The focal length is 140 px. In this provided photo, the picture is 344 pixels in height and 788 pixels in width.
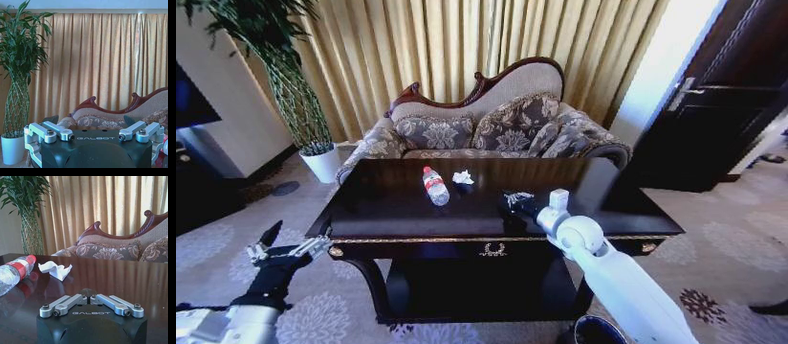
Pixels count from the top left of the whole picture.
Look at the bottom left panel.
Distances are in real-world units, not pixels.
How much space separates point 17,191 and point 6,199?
0.670ft

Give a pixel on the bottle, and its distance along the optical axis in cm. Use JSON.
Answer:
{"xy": [6, 275], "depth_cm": 30.4}

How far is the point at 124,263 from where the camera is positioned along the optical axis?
46.1cm

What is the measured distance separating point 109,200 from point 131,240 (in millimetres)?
885

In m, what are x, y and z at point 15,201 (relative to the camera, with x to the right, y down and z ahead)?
(-0.956, -0.817, 1.869)

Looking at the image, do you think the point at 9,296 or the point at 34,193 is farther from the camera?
the point at 34,193

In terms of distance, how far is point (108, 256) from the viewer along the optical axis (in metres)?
1.429

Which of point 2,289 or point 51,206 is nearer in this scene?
point 2,289

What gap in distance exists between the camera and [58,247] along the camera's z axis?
8.754 ft

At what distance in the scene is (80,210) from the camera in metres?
2.317

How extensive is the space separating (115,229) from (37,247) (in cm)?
126.7

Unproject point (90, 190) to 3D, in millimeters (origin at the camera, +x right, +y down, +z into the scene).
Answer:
(107, -1083, 2143)

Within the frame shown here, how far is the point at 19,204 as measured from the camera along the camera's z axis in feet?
6.106

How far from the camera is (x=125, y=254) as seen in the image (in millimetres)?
1386

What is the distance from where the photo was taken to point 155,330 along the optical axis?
7.55 inches

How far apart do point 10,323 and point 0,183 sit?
210.2 cm

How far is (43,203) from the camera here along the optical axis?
251.9 centimetres

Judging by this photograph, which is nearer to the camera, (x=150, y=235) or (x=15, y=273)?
(x=15, y=273)
